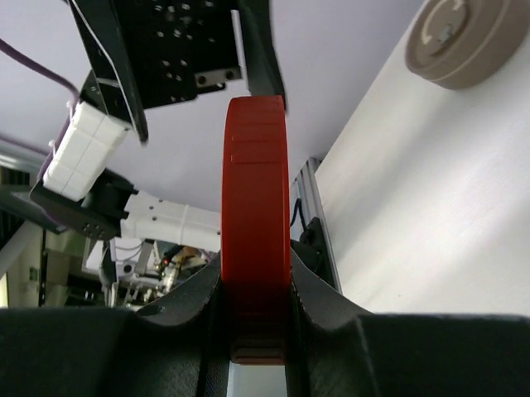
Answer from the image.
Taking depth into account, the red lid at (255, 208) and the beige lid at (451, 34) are 37 centimetres apart.
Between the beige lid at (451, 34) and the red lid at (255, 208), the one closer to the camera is the red lid.
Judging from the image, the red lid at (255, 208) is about 9 centimetres long.
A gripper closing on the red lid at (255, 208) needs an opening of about 2 centimetres.
